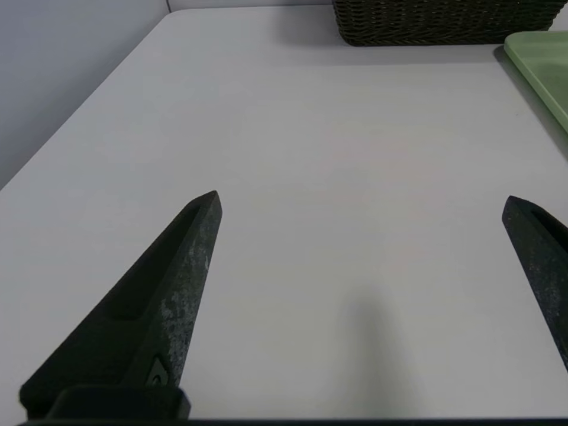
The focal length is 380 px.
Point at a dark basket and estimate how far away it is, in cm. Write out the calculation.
Location: (378, 22)
Edge pixels: (337, 23), (552, 23)
Size in pixels = 552 - 337 = 215 px
Actual size ≈ 23.4 cm
Distance = focal length · actual size / size in pixels = 380 · 23.4 / 215 = 41.4 cm
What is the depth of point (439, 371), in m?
0.171
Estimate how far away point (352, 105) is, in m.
0.343
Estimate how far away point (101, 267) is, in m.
0.219
